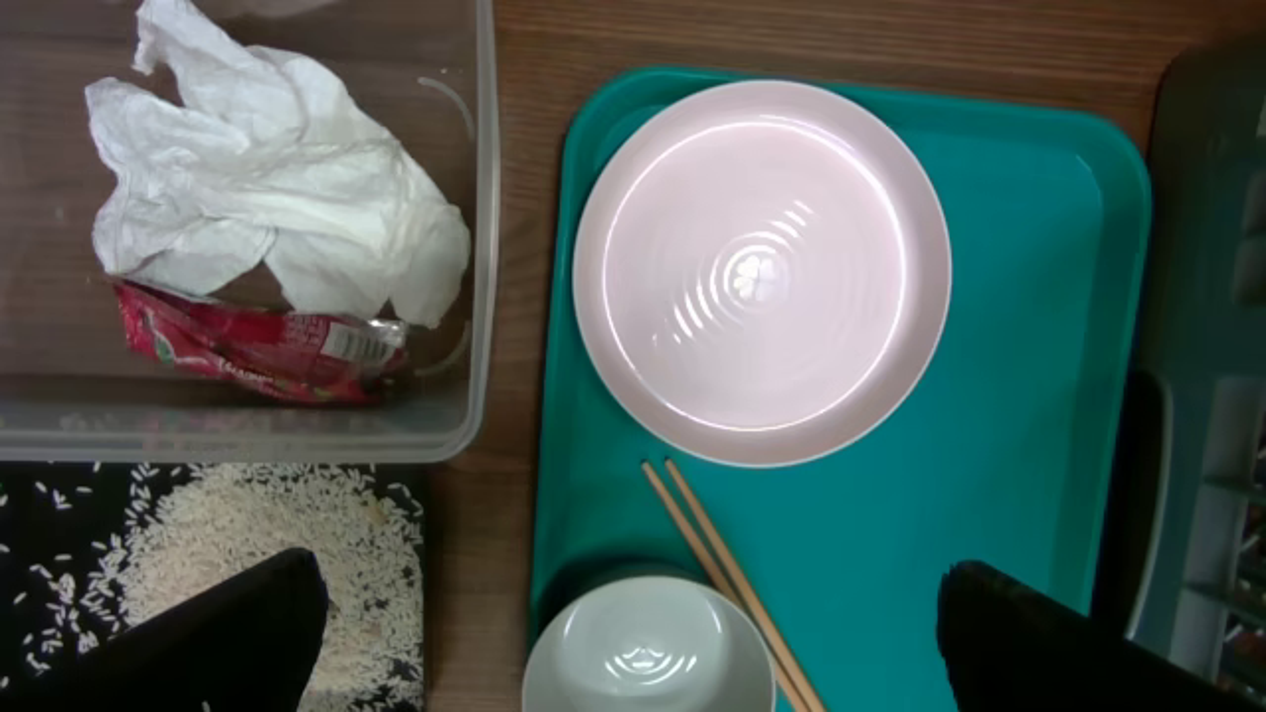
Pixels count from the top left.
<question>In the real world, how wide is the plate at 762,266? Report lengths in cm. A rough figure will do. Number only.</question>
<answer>19</answer>
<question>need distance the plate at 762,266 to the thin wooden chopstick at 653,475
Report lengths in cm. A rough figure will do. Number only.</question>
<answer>12</answer>
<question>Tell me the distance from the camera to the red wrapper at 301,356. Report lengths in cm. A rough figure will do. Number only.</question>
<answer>30</answer>
